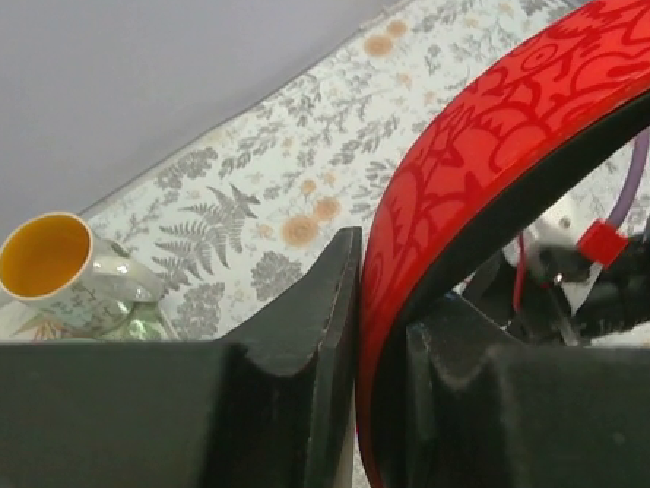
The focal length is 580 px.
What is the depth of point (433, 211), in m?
0.09
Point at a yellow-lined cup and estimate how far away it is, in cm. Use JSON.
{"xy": [67, 257], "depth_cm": 56.9}
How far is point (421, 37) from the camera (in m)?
0.80
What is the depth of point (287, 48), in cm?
75.4
